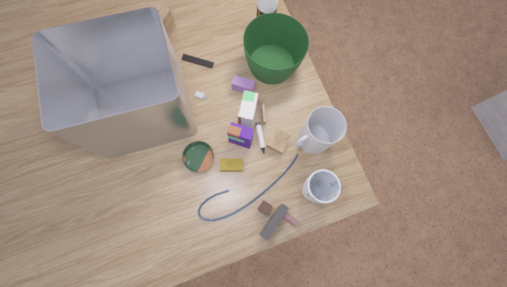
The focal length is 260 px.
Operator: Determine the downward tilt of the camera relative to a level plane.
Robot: 74 deg
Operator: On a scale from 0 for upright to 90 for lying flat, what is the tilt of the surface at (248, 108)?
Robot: 90 deg
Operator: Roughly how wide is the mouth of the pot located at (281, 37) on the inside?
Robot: 18.3 centimeters
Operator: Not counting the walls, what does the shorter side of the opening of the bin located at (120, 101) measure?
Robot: 23.7 centimeters
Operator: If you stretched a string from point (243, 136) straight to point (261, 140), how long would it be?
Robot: 9.7 centimeters
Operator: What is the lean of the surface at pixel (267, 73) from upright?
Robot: 6 deg
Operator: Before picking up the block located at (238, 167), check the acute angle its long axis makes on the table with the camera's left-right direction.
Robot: 0 deg
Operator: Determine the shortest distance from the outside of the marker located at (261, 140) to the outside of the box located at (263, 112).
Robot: 0.6 centimeters
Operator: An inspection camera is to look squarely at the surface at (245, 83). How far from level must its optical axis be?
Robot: 90 deg
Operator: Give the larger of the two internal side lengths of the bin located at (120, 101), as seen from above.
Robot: 26.6 centimeters
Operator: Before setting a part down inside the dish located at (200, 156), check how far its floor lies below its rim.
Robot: 1.9 centimeters
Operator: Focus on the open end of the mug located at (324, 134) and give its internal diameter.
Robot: 9.8 centimeters
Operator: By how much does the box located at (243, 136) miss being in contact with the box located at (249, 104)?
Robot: 1.3 centimeters
